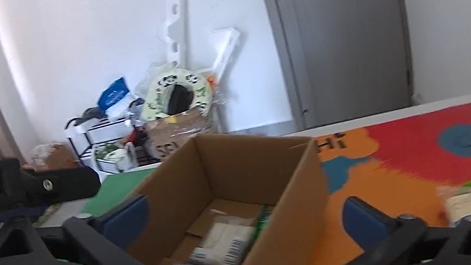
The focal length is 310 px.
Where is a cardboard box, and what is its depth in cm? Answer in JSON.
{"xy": [216, 175], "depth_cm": 38.5}
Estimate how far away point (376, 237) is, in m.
0.10
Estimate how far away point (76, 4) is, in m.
1.80
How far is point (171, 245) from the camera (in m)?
0.33
